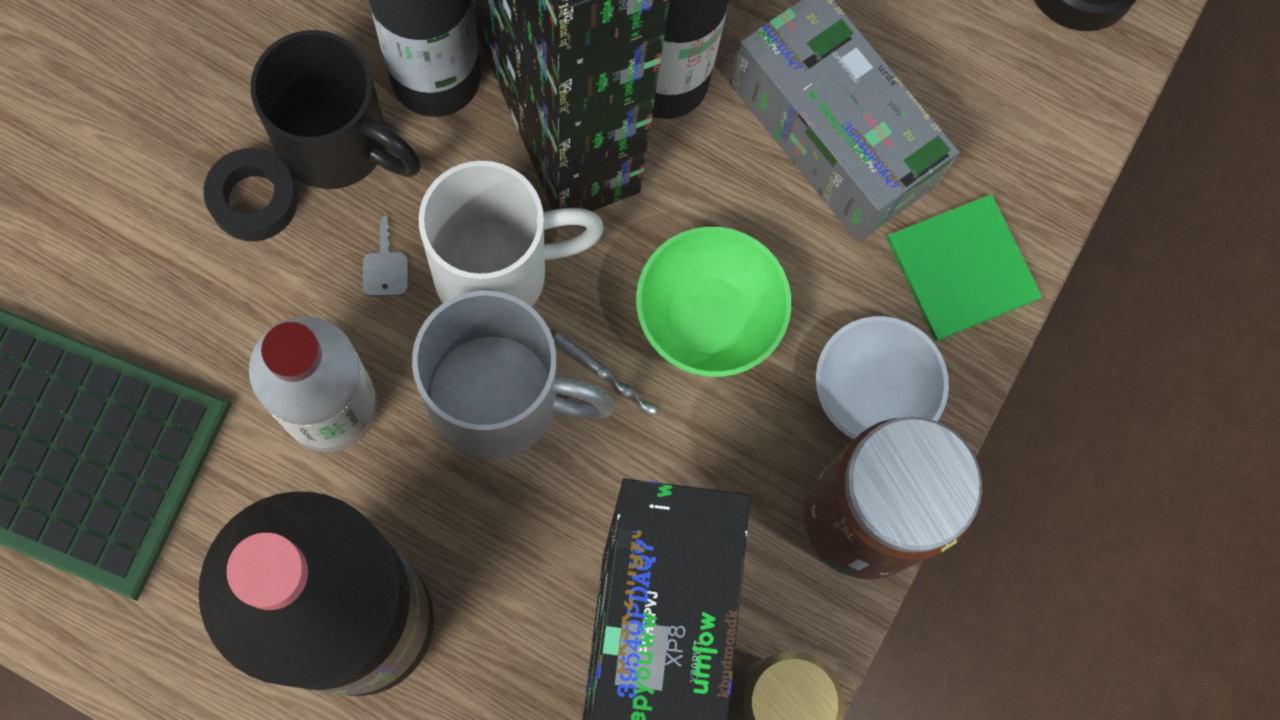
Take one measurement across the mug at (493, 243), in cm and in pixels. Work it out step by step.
Physical size ≈ 8.2 cm
Edges: (421, 205), (544, 271)
Apparent size = sqrt((544 - 421)^2 + (271 - 205)^2) = 140 px
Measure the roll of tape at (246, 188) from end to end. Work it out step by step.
Physical size ≈ 6.1 cm
Edges: (224, 155), (277, 233)
Apparent size = sqrt((277 - 224)^2 + (233 - 155)^2) = 94 px
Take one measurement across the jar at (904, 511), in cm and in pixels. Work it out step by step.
Physical size ≈ 7.7 cm
Edges: (844, 449), (943, 551)
Apparent size = sqrt((943 - 844)^2 + (551 - 449)^2) = 142 px
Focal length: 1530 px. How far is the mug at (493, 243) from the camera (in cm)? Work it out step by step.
Depth = focal length * physical size / apparent size = 1530 * 8.2 / 140 = 89.6 cm
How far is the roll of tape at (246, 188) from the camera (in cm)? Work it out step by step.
Depth = focal length * physical size / apparent size = 1530 * 6.1 / 94 = 99.3 cm
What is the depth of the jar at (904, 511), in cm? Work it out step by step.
Depth = focal length * physical size / apparent size = 1530 * 7.7 / 142 = 83.0 cm
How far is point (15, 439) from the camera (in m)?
0.919
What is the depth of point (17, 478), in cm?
91.3
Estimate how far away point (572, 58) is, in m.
0.747
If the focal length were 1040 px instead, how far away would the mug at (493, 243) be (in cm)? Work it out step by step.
Depth = focal length * physical size / apparent size = 1040 * 8.2 / 140 = 60.9 cm
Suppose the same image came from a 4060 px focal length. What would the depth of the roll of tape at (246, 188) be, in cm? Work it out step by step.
Depth = focal length * physical size / apparent size = 4060 * 6.1 / 94 = 263.5 cm
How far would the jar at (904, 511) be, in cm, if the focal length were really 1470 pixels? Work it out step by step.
Depth = focal length * physical size / apparent size = 1470 * 7.7 / 142 = 79.7 cm
